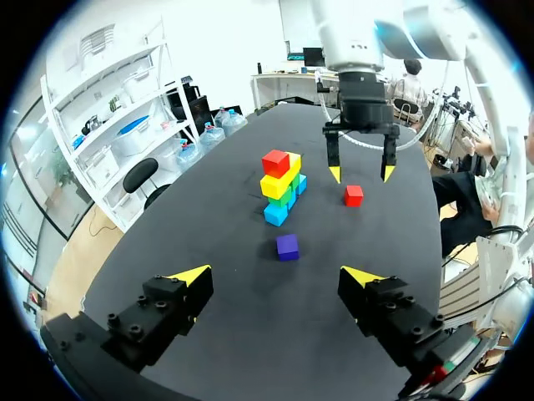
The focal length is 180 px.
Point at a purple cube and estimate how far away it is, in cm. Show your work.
Position in the image: (286, 242)
Opposite edges: (286, 235), (289, 259)
Span in pixels = √((289 − 286)² + (259 − 235)²) = 24 px
Physical span ≈ 3.7 cm
Distance = focal length × physical span / span in pixels = 180 × 3.7 / 24 = 27.8 cm
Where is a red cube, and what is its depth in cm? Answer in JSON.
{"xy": [275, 162], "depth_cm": 24.5}
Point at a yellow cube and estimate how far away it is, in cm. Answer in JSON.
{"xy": [273, 187], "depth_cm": 26.3}
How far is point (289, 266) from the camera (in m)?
0.263
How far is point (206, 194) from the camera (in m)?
0.396
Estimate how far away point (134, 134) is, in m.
0.957
